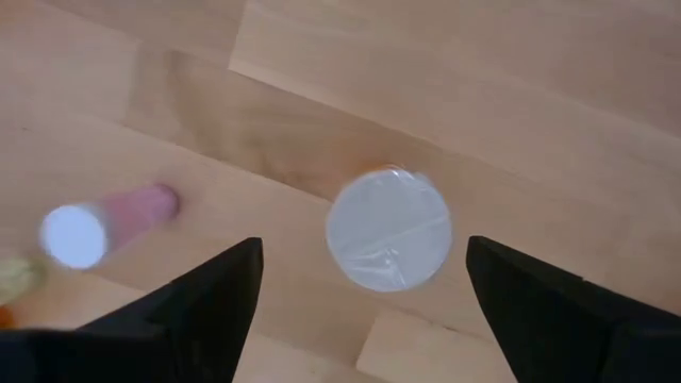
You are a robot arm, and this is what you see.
| claw tip to the pink bottle at pixel (88, 229) distance | 4.4 in |
| the white cap at pixel (388, 222) distance (gripper tips) | 0.7 in |
